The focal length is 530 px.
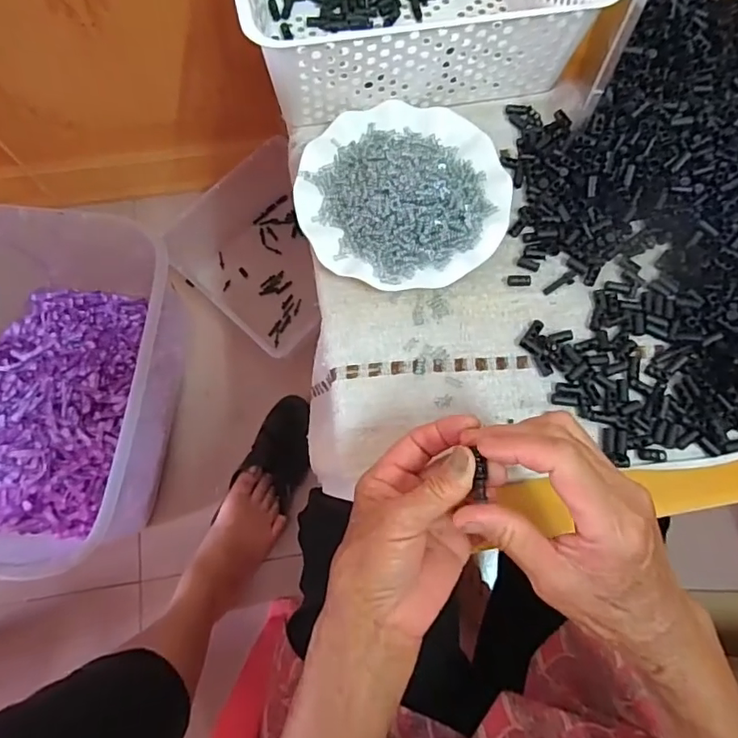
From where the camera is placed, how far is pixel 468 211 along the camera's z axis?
1.437ft

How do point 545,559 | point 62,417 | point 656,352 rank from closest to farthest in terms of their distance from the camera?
point 545,559 < point 656,352 < point 62,417

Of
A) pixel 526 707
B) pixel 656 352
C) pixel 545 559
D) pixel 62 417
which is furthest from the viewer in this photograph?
pixel 62 417

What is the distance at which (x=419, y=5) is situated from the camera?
0.522 meters

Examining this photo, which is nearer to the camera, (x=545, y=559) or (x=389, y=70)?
(x=545, y=559)

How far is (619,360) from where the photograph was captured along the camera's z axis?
0.437 m

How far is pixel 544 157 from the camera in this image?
469 millimetres

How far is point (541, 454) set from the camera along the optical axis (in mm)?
286

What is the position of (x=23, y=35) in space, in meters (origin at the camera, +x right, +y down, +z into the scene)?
(-0.452, -0.437, 0.645)

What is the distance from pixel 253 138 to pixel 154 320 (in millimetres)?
388

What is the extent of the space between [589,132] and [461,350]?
218mm

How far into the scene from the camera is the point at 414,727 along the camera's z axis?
1.339ft

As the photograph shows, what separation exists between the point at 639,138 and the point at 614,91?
0.045 metres

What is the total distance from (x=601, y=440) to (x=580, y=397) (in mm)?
35

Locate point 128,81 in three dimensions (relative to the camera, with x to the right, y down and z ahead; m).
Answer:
(-0.349, -0.420, 0.727)

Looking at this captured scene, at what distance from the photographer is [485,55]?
435 millimetres

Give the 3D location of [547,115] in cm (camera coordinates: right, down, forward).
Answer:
(17.1, -24.4, 49.1)

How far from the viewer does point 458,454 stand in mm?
316

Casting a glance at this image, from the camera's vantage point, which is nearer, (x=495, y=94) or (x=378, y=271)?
(x=378, y=271)

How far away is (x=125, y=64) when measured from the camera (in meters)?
0.697

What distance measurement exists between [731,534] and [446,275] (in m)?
0.763

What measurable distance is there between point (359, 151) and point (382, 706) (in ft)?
1.327

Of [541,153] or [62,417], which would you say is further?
[62,417]
